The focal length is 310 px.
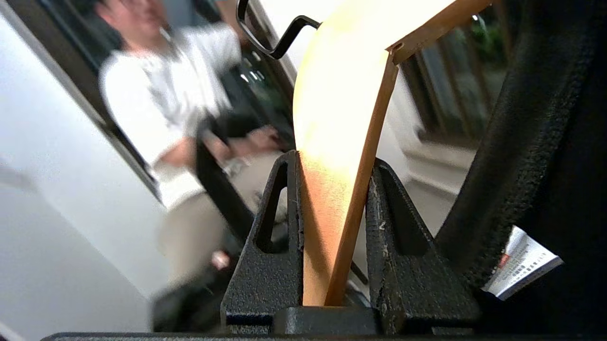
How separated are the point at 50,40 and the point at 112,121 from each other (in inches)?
13.40

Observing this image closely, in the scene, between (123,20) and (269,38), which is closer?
(123,20)

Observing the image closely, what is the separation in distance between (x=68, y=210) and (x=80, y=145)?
25.7cm

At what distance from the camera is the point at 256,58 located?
1.340m

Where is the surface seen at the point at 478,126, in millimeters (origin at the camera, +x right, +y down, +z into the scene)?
(686, -181, 1194)

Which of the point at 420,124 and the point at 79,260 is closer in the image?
the point at 79,260

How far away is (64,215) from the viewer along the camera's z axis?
3.795 ft

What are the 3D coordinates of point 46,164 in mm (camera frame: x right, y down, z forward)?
(-933, -29, 1102)

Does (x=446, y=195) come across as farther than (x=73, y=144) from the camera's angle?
Yes

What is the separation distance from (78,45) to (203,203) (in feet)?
2.778

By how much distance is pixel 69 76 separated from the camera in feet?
3.730

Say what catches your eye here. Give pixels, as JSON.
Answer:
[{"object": "wooden hanger", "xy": [332, 142]}]

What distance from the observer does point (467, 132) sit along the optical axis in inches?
49.55

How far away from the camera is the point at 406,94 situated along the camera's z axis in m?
1.481

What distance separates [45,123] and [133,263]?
626mm

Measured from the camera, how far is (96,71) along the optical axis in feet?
3.905

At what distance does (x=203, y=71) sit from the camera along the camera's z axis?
3.427 feet

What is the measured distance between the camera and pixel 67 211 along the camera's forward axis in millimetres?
1157
